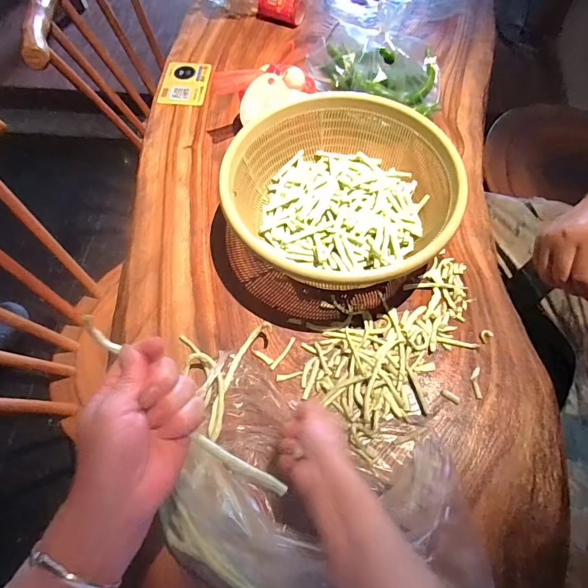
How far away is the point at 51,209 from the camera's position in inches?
61.70

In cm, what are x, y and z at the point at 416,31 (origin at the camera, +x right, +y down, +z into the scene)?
(27.1, -58.1, 89.0)

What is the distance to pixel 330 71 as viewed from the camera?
713 millimetres

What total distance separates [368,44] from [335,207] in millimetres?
303

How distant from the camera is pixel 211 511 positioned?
16.65 inches

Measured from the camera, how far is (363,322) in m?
0.56

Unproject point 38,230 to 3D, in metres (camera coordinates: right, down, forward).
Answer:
(-0.456, -0.113, 0.719)

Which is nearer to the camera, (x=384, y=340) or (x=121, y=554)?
(x=121, y=554)

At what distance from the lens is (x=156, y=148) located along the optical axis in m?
0.72

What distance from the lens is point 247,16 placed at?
93.3 centimetres

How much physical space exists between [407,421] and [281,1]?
907mm

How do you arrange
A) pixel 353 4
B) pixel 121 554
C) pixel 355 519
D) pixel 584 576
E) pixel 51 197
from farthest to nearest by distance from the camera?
pixel 51 197
pixel 353 4
pixel 584 576
pixel 355 519
pixel 121 554

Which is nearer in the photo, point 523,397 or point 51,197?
point 523,397

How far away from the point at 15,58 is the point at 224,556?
2.49 meters

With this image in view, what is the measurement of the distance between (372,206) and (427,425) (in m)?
0.31

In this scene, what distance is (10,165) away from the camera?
145.2 cm

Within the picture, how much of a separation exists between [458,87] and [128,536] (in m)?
0.91

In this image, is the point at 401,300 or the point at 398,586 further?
the point at 401,300

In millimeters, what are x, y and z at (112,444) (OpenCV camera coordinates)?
(-112, 93, 247)

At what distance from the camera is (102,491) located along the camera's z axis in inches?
9.67

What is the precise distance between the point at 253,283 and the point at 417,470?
0.33 m

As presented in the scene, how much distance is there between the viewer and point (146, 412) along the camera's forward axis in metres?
0.28

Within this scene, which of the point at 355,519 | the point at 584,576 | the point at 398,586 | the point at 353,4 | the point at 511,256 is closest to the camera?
the point at 398,586
